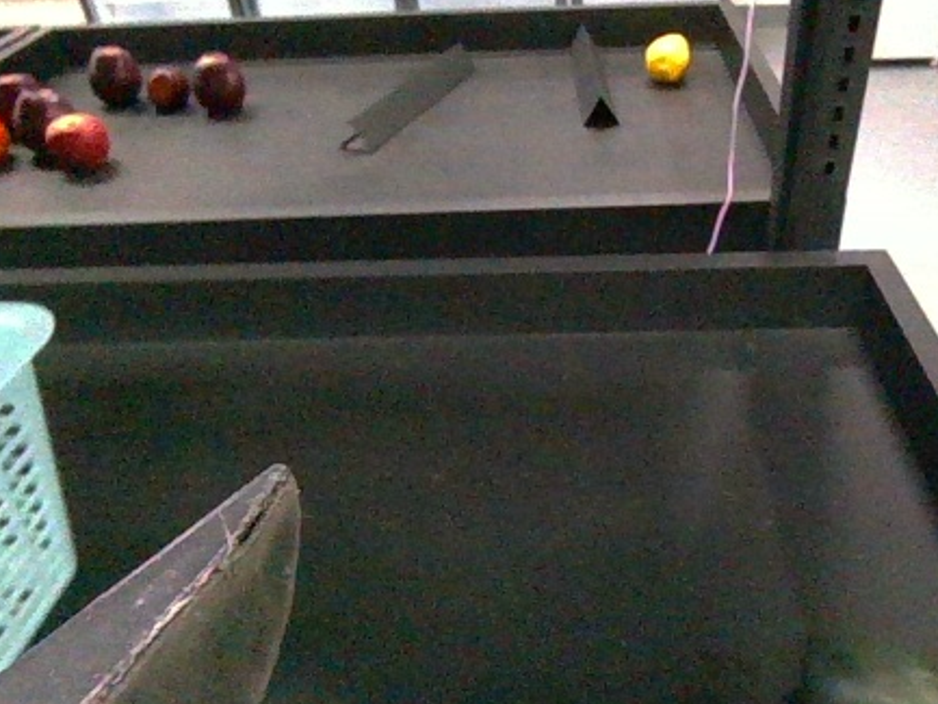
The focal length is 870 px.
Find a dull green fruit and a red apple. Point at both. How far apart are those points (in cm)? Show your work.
Dull green fruit: at (876, 700), depth ~ 45.9 cm
Red apple: at (76, 137), depth ~ 110.9 cm
Difference in the image plane ~ 92.0 cm
Depth difference = 110.9 - 45.9 = 65.0 cm
Total distance = sqrt(difference in the image plane**2 + depth difference**2) = sqrt(92.0**2 + 65.0**2) = 112.6 cm
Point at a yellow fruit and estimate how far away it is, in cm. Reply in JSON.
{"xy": [670, 53], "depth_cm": 129.9}
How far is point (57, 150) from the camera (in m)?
1.111
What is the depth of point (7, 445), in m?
0.482
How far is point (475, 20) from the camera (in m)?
1.444
